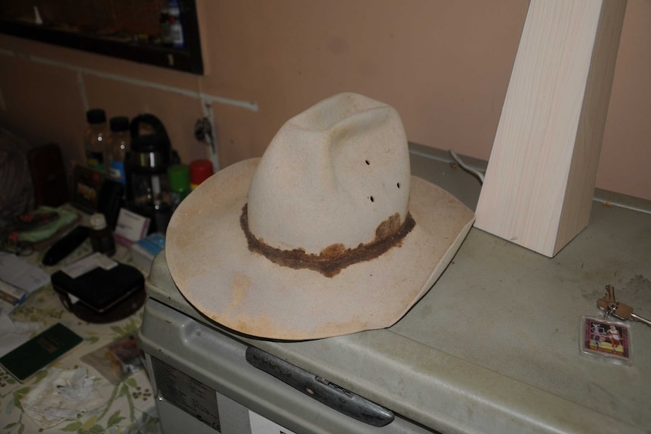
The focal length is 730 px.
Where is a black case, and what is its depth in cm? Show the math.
Pixel: (101, 286)
Endpoints: (54, 288), (144, 283)
Apparent span = √((144 - 54)² + (288 - 283)²) = 90 px
Real span ≈ 15.2 cm
Depth = focal length × real span / apparent span = 730 × 15.2 / 90 = 123.3 cm
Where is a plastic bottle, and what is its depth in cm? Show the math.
Pixel: (118, 148)
Endpoints: (115, 180), (120, 116)
Apparent span = √((120 - 115)² + (180 - 116)²) = 64 px
Real span ≈ 13.7 cm
Depth = focal length × real span / apparent span = 730 × 13.7 / 64 = 156.3 cm
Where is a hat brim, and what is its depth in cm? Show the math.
Pixel: (303, 292)
Endpoints: (168, 265), (444, 267)
Apparent span = √((444 - 168)² + (267 - 265)²) = 276 px
Real span ≈ 30.8 cm
Depth = focal length × real span / apparent span = 730 × 30.8 / 276 = 81.5 cm
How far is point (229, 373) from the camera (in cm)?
82.3
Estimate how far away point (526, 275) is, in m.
0.82
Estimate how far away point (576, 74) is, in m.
0.80
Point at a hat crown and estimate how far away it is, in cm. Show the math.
Pixel: (332, 176)
Endpoints: (258, 238), (400, 121)
Apparent span = √((400 - 258)² + (238 - 121)²) = 184 px
Real span ≈ 20.2 cm
Depth = focal length × real span / apparent span = 730 × 20.2 / 184 = 80.1 cm
